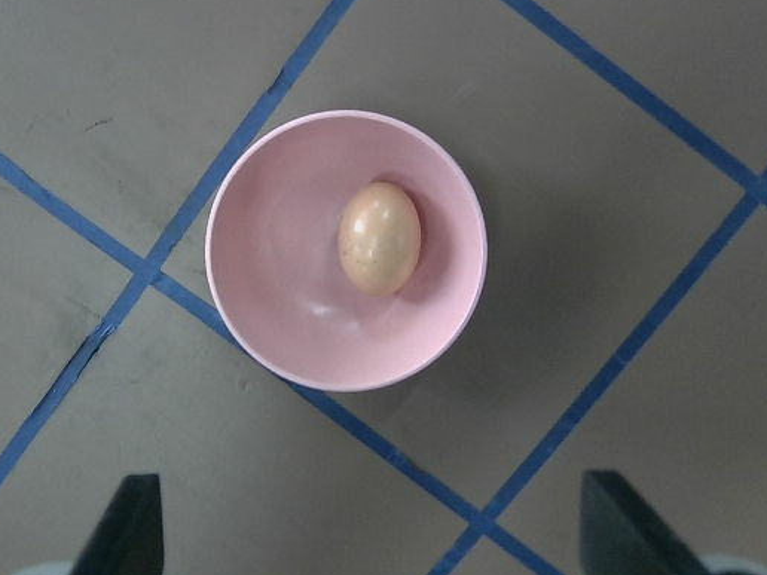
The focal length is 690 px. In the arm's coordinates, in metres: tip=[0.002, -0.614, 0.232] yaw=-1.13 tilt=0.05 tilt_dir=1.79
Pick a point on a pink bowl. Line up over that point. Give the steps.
Pink bowl: at (290, 306)
Where the gripper would land: (354, 308)
Error right in the picture ≈ -0.034 m
Error up in the picture ≈ 0.002 m
Picture right, in the arm's axes = (cos(yaw), sin(yaw)) = (cos(-1.13), sin(-1.13)) = (0.427, -0.904)
Picture up, in the arm's axes = (-sin(yaw), cos(yaw)) = (0.904, 0.427)
Move = error right · picture right + error up · picture up = -0.034 · (0.427, -0.904) + 0.002 · (0.904, 0.427) = (-0.013, 0.032) m
New position = tip + move = (0.002, -0.614) + (-0.013, 0.032) = (-0.011, -0.582) m
Length of the move = √((-0.013)² + 0.032²) = 0.035 m
Lined up before moving (within 0.02 m)? 0.035 ≥ 0.02, so no
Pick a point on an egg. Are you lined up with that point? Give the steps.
Egg: at (379, 228)
Where the gripper would land: (354, 308)
Error right in the picture ≈ 0.013 m
Error up in the picture ≈ 0.045 m
Picture right, in the arm's axes = (cos(yaw), sin(yaw)) = (cos(-1.13), sin(-1.13)) = (0.427, -0.904)
Picture up, in the arm's axes = (-sin(yaw), cos(yaw)) = (0.904, 0.427)
Move = error right · picture right + error up · picture up = 0.013 · (0.427, -0.904) + 0.045 · (0.904, 0.427) = (0.046, 0.007) m
New position = tip + move = (0.002, -0.614) + (0.046, 0.007) = (0.048, -0.607) m
Length of the move = √(0.046² + 0.007²) = 0.047 m
Lined up (within 0.02 m)? 0.047 ≥ 0.02, so no
